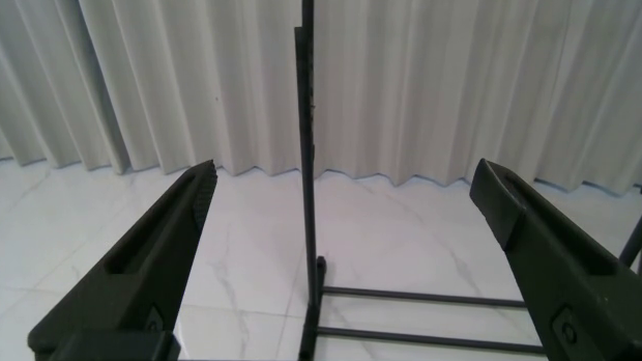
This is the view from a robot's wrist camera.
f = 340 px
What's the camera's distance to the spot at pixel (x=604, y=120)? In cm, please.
131.3 centimeters
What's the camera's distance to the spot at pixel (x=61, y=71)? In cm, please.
141.9 centimeters
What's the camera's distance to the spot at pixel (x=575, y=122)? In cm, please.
134.9 centimeters
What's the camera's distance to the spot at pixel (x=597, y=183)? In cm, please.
148.1 centimeters
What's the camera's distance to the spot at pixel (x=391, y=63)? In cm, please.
132.3 centimeters
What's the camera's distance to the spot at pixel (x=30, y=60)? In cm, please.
143.0 centimeters
